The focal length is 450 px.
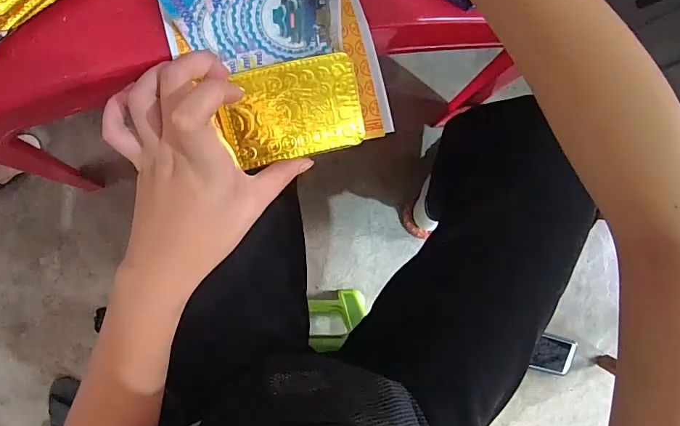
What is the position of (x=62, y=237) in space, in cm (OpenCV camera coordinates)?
(-52.0, 3.3, 72.8)

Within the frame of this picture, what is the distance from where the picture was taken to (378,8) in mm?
303

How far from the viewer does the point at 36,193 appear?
0.709 meters

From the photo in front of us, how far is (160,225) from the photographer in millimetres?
244

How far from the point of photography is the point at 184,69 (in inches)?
9.15

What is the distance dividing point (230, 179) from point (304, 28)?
0.121 m

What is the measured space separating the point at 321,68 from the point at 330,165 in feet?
1.657

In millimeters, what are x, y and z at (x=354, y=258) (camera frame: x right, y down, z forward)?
(26, 81, 814)

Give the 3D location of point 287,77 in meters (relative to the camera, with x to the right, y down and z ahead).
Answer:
(-0.032, -0.090, 0.288)

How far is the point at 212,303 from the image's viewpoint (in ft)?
1.117

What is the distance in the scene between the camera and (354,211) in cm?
81.3

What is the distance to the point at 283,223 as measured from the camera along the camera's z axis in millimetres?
390

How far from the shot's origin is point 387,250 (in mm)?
821

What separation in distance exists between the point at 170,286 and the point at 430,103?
2.241 feet

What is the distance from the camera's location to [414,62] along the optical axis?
32.96 inches
